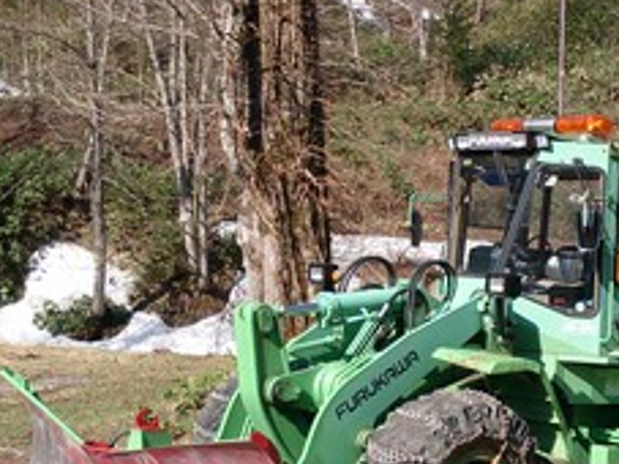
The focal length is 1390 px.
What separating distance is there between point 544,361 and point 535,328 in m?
0.22

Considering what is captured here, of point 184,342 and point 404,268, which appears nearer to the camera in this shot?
point 404,268

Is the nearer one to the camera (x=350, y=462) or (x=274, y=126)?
(x=350, y=462)

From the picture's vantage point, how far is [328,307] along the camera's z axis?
28.2 feet

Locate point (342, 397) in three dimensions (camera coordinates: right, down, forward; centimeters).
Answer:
(18, 91, 764)

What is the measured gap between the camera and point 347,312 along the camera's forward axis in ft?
28.7

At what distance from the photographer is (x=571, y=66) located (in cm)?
4379

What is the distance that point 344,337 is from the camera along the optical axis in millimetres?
8734

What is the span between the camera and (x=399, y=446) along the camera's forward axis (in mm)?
7564

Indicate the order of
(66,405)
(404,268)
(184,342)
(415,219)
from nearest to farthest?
(415,219)
(404,268)
(66,405)
(184,342)

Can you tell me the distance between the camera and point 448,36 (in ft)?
138

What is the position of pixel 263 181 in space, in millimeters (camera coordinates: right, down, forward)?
(-407, -442, 12308)

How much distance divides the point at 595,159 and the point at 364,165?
15909mm

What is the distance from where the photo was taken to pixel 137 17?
14.1 m

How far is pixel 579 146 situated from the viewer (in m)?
8.84

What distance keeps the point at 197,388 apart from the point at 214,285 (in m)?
15.5

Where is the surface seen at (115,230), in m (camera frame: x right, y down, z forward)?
(-4.40, -0.02, 31.78)

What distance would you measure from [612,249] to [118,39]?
2192 cm

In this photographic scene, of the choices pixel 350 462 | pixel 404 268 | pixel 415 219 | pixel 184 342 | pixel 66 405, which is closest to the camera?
pixel 350 462

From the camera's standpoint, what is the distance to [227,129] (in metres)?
12.2

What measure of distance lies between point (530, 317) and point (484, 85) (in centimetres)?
3425

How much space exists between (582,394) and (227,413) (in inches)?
90.9

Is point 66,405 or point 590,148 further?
point 66,405
